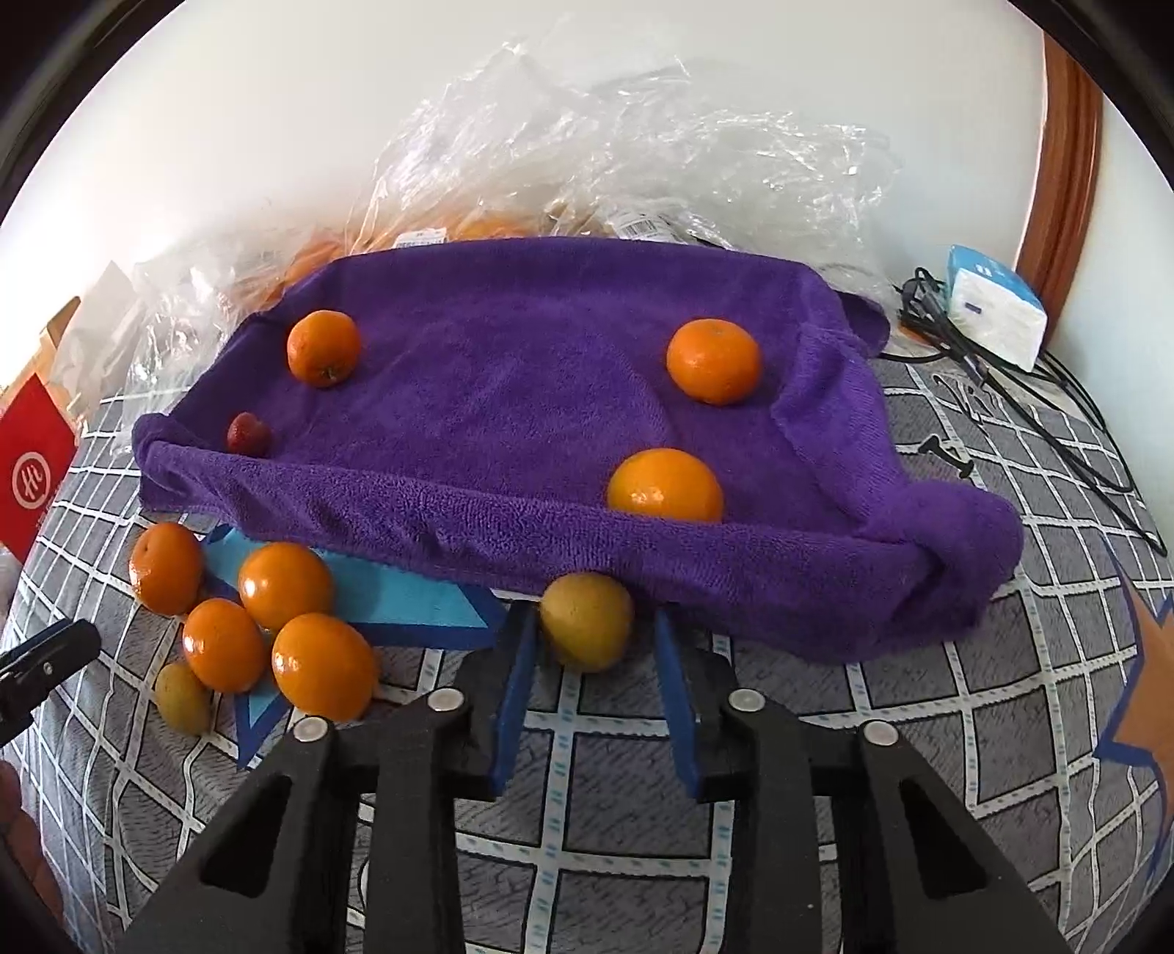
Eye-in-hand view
- Pulling the small dark red fruit at (250, 439) toward the side edge of the photo it's farthest from: left or right?
= right
- If you number the objects in this photo along a horizontal line so that the small dark red fruit at (250, 439) gets a larger number than the small orange fruit at (715, 359), do you start counting from the left or right?
= right
- Cutting a taut straight cable from the camera to each object, which object, the yellow fruit at (585, 610) or the small dark red fruit at (250, 439), gets the longer cable?
= the small dark red fruit
- With +z pointing forward from the camera, does the small dark red fruit at (250, 439) have the lesser z coordinate compared with the yellow fruit at (585, 610)?
= no
